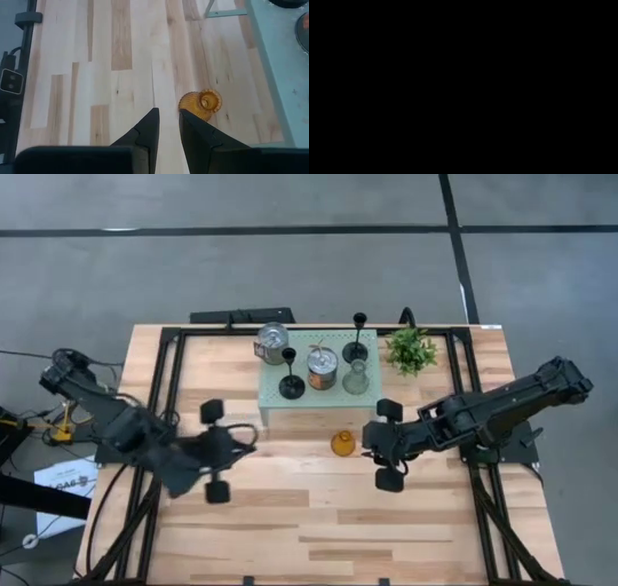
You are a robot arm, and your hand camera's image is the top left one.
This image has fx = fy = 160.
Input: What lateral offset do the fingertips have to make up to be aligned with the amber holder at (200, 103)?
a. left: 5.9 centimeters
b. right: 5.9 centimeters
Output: b.
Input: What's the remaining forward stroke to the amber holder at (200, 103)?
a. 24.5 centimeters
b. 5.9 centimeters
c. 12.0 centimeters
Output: c.
